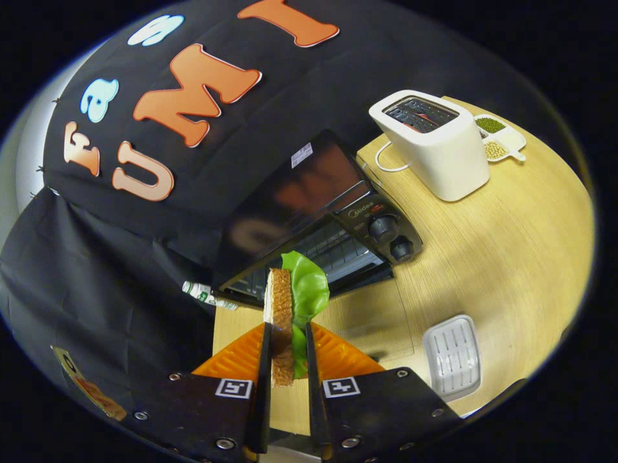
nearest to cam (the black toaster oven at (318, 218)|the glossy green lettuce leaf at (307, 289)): the glossy green lettuce leaf
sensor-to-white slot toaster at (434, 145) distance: 8.3 inches
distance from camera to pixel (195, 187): 26.9 inches
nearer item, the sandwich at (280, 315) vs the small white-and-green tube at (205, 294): the sandwich
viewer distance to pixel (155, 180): 24.6 inches
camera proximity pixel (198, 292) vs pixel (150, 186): pixel (198, 292)
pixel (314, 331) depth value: 4.8 inches
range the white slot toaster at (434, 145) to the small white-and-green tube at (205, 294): 24.4 inches
